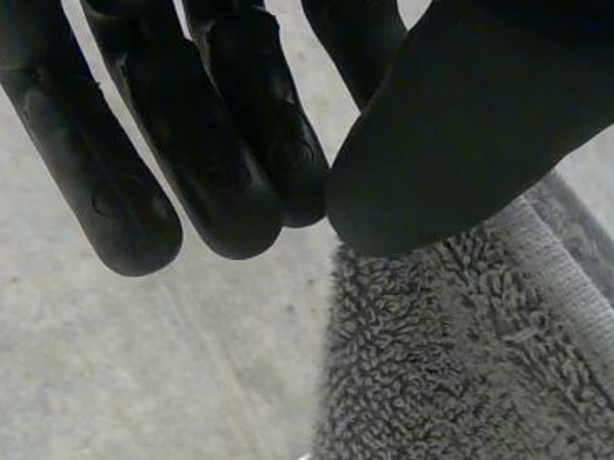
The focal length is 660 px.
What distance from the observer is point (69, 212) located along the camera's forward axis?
2.145ft

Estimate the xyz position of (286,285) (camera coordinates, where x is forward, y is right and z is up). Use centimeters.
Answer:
(73.4, -2.3, -6.3)

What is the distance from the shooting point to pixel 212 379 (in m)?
0.695

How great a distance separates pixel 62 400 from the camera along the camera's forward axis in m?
0.637

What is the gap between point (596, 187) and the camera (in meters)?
0.918

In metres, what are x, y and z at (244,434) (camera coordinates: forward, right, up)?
(0.702, -0.068, -0.223)

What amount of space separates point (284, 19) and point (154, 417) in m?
0.463

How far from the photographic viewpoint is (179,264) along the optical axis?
69.2cm

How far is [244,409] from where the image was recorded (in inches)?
27.73

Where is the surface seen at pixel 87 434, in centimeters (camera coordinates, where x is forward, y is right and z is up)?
(64.3, -21.9, -20.4)

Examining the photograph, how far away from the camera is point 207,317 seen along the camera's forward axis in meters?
0.699

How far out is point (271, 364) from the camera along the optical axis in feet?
2.362

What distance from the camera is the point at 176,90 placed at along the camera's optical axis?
0.138 metres
